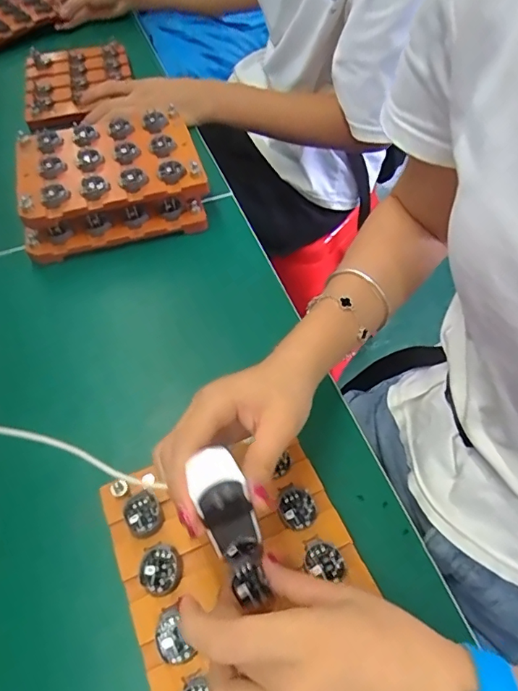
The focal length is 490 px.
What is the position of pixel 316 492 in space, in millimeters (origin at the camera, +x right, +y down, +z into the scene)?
(41, 105, 354)

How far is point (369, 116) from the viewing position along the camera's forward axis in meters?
0.592

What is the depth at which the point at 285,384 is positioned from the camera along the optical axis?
1.030ft

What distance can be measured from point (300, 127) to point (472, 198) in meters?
0.487

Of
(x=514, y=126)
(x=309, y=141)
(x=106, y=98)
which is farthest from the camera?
(x=309, y=141)

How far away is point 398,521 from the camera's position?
35.8 centimetres

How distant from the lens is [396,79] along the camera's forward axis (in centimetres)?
30.9

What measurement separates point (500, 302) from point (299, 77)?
1.780 feet

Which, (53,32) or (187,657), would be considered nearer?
(187,657)

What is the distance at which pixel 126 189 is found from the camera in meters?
0.497

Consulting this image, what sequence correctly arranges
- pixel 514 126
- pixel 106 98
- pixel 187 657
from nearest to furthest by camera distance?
pixel 514 126
pixel 187 657
pixel 106 98

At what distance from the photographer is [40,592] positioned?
342mm

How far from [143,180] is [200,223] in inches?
2.79

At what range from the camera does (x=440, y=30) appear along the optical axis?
255 millimetres

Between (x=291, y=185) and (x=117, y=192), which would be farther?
(x=291, y=185)

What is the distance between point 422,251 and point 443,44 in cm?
16.2

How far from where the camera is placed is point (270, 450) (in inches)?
11.30

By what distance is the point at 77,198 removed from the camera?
49.1 cm

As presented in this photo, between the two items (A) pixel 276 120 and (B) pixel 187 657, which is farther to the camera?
(A) pixel 276 120

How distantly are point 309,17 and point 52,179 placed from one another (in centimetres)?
38.7

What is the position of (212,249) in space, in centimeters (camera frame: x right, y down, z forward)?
(-5.3, -10.9, 55.9)

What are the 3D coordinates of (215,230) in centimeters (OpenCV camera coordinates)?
(-5.0, -13.1, 56.3)

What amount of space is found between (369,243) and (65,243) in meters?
0.315
